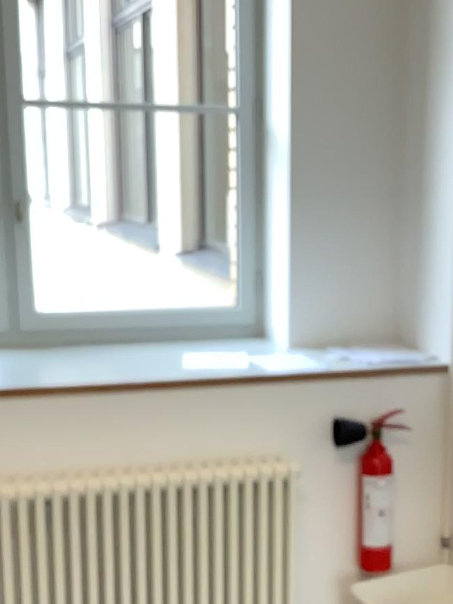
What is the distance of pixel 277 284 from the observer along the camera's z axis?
3893mm

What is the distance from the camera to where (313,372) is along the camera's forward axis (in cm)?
346

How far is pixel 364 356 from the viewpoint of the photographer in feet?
12.0

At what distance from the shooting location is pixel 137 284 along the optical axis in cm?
411

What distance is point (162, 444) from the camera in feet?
11.0

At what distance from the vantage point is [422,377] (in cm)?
352

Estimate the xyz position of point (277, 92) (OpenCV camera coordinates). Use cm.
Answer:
(17, -70, 384)

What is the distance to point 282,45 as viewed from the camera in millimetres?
3819

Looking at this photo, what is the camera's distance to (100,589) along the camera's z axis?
3.18 meters

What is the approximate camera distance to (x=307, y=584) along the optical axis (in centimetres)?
336

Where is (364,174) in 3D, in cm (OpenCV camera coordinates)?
(47, -43, 387)
